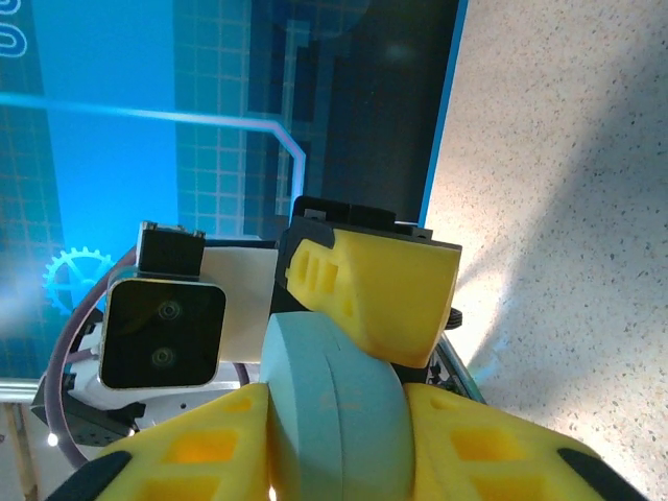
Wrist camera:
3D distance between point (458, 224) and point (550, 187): 19 cm.
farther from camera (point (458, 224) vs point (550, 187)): Point (458, 224).
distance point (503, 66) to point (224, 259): 40 cm.
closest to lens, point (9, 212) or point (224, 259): Point (224, 259).
